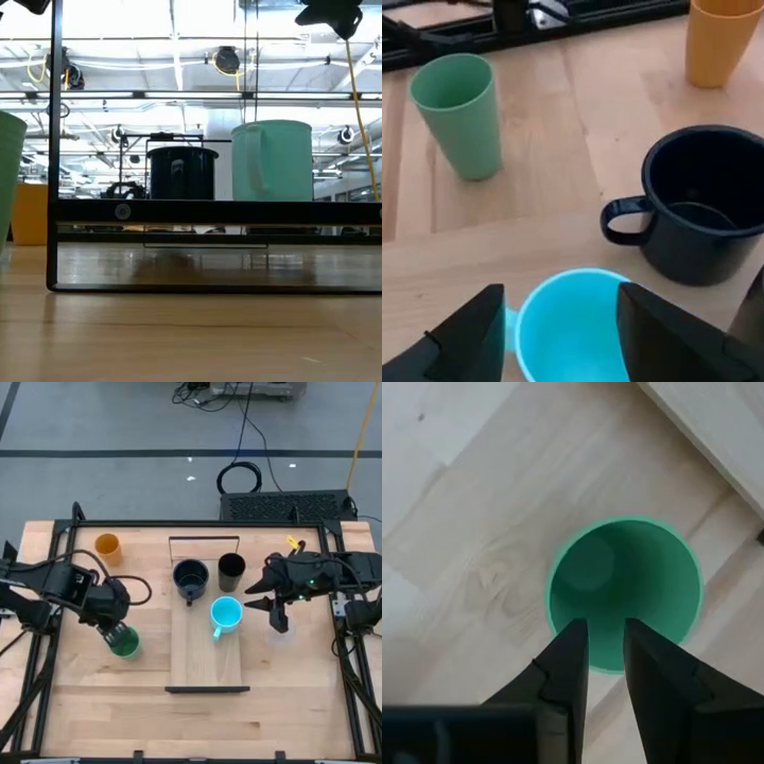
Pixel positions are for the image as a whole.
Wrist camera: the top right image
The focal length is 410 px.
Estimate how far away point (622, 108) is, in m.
0.52
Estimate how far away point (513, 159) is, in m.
0.50
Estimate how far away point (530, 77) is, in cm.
58.0
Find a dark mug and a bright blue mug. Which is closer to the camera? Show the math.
Dark mug: at (719, 200), depth ≈ 35.5 cm
Bright blue mug: at (576, 344), depth ≈ 30.4 cm
Depths: 30.4 < 35.5
Closer: bright blue mug
